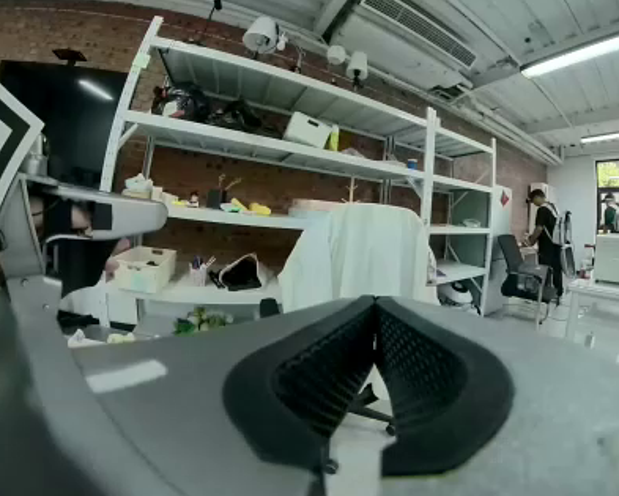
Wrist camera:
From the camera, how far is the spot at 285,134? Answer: approx. 1.30 m
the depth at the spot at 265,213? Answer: approx. 1.37 m
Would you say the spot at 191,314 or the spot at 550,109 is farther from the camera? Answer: the spot at 550,109
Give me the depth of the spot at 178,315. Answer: approx. 1.57 m
